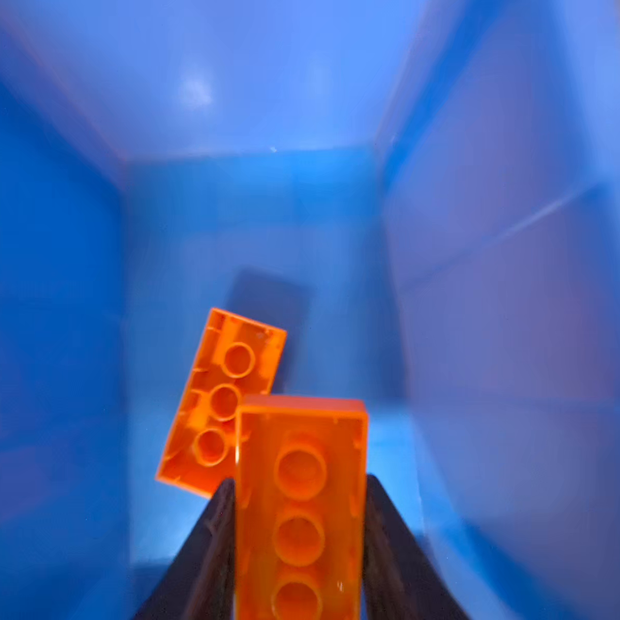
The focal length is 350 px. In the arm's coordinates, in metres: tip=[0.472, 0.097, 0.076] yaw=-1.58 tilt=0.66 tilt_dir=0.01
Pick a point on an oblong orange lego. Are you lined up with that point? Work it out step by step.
Oblong orange lego: pixel (300, 510)
Spot straight below the gripper: (290, 500)
Offset right in the image ≈ 0.002 m
Offset up in the image ≈ 0.003 m
Image right, in the arm's axes = (cos(yaw), sin(yaw)) = (cos(-1.58), sin(-1.58)) = (-0.009, -1.000)
Image up, in the arm's axes = (-sin(yaw), cos(yaw)) = (1.000, -0.009)
Move = offset right · image right + offset up · image up = 0.002 · (-0.009, -1.000) + 0.003 · (1.000, -0.009) = (0.003, -0.002) m
Target = tip + move = (0.472, 0.097) + (0.003, -0.002) = (0.475, 0.095) m
Length of the move = √(0.003² + (-0.002)²) = 0.004 m
Lined up (within 0.02 m)? 0.004 < 0.02, so yes
